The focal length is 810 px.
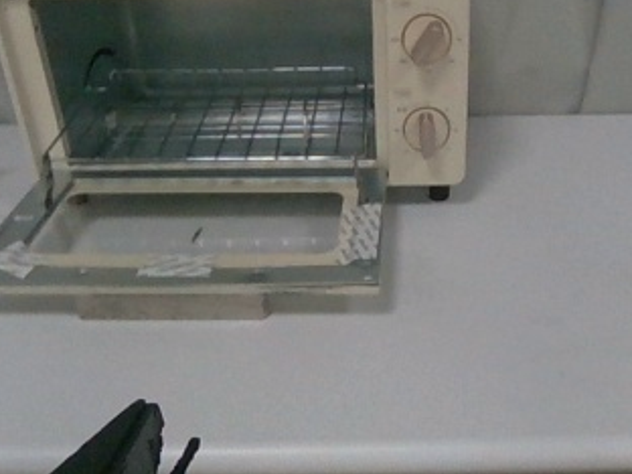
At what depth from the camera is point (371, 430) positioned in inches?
18.07

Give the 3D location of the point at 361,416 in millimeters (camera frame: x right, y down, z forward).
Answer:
(27, 103, 466)

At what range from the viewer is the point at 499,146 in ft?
2.576

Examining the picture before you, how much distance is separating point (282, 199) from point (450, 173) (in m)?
0.139

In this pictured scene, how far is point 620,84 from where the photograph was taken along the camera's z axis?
76.7 centimetres

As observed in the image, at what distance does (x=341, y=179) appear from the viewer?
0.648 m

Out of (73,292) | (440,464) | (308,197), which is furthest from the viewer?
(308,197)

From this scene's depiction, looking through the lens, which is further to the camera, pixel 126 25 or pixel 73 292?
pixel 126 25

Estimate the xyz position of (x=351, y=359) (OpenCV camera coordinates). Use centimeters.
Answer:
(2.4, 7.8, 51.8)

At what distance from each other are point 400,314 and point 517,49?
0.345 meters

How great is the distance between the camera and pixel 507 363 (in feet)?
1.654

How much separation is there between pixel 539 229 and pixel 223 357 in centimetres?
28.5

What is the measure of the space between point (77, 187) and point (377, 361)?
0.289 metres

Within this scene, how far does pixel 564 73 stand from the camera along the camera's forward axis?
2.539 ft

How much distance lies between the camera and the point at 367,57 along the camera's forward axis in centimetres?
77.2

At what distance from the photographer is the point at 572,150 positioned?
0.772 metres

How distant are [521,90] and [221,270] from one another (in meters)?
0.391

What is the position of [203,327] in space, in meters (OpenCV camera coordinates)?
(-0.075, 0.061, 0.557)

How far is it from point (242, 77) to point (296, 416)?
411mm

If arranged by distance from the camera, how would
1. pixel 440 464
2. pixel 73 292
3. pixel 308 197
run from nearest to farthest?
pixel 440 464, pixel 73 292, pixel 308 197

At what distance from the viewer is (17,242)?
0.594 metres

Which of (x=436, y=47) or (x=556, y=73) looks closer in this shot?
(x=436, y=47)

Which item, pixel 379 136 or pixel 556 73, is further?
pixel 556 73
